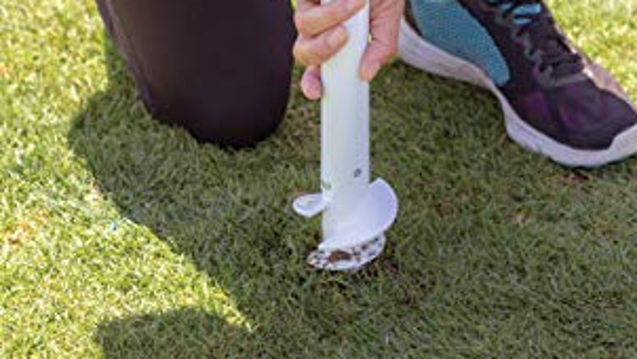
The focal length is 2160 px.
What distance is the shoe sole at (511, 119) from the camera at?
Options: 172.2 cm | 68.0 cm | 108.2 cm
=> 172.2 cm
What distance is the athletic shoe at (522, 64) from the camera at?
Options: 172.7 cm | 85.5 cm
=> 172.7 cm
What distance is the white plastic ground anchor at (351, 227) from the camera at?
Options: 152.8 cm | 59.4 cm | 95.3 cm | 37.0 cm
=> 152.8 cm
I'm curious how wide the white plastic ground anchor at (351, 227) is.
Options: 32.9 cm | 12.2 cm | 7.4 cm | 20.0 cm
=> 7.4 cm
